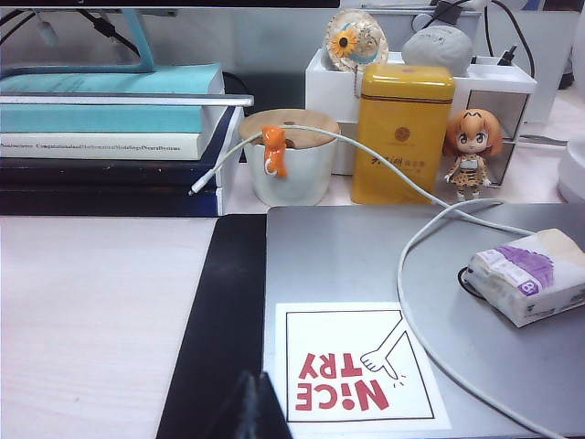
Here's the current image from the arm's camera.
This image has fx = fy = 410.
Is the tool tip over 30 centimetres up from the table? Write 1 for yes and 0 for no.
0

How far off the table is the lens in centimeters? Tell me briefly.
The lens's height over the table is 22.2 centimetres.

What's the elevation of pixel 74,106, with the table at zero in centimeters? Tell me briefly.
Relative to the table, the height of pixel 74,106 is 9.8 centimetres.

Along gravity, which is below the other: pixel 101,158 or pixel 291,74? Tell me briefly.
The one that's lower is pixel 101,158.

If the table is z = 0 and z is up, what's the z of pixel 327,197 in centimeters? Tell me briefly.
Pixel 327,197 is 0.0 centimetres above the table.

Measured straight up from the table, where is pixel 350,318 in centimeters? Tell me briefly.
Measured up from the table, pixel 350,318 is at 2.1 centimetres.

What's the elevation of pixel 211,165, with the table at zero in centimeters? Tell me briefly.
Measured up from the table, pixel 211,165 is at 4.6 centimetres.

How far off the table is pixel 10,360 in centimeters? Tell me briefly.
Pixel 10,360 is 0.0 centimetres above the table.

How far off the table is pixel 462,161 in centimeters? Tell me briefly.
Pixel 462,161 is 5.1 centimetres above the table.

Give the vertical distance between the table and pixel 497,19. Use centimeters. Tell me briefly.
Pixel 497,19 is 15.2 centimetres above the table.

